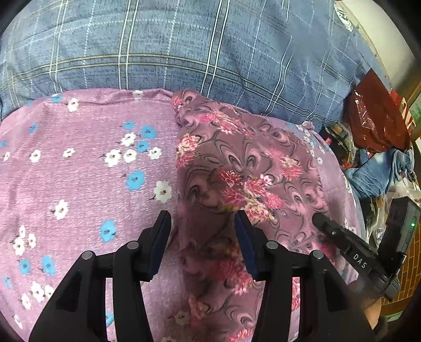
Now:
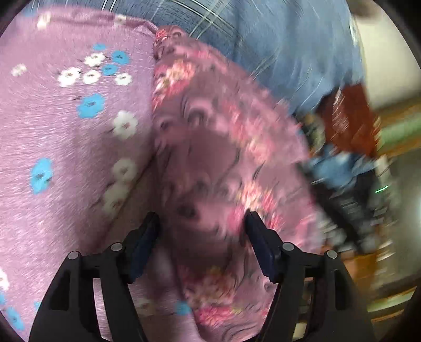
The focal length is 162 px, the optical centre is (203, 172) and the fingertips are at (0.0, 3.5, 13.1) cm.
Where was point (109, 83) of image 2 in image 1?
[144, 159]
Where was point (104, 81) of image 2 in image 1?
[141, 158]
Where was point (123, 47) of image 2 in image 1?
[148, 121]
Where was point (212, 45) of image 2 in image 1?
[223, 95]
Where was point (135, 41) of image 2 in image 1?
[157, 112]
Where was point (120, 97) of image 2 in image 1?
[155, 170]
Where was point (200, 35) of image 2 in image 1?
[210, 89]
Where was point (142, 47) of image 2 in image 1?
[164, 117]
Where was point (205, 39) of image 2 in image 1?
[215, 91]
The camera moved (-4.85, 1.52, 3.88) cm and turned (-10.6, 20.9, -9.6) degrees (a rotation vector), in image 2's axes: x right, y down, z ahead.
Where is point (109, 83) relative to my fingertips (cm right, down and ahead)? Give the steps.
Match in image 1: (144, 159)
Lens distortion: too large to triangulate
Estimated depth ≈ 11.4 cm
Right of the camera ≈ -8.8 cm
Down from the camera ≈ -8.3 cm
Offset = (right, down, depth) - fingertips = (-8.8, -8.3, 11.4) - (0.0, 3.5, 13.1) = (-8.8, -11.8, -1.7) cm
Between the fingers? no
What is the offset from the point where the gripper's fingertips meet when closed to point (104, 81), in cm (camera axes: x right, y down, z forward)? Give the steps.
Match in image 1: (141, 158)
Lens distortion: too large to triangulate
Estimated depth ≈ 11.1 cm
Right of the camera ≈ -9.1 cm
Down from the camera ≈ -8.4 cm
Offset = (right, down, depth) - fingertips = (-9.1, -8.4, 11.1) - (0.0, 3.5, 13.1) = (-9.1, -11.9, -2.0) cm
Between the fingers? no
